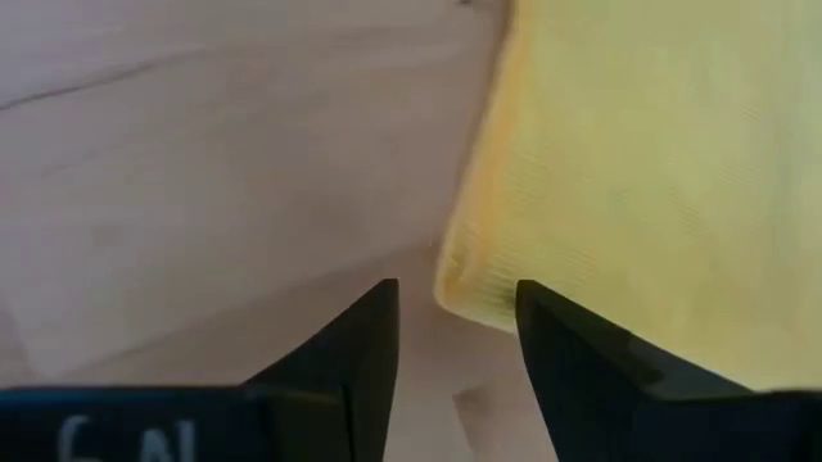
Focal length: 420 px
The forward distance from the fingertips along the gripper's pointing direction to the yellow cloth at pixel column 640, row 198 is 4 cm.
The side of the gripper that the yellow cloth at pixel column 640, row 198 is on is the right.
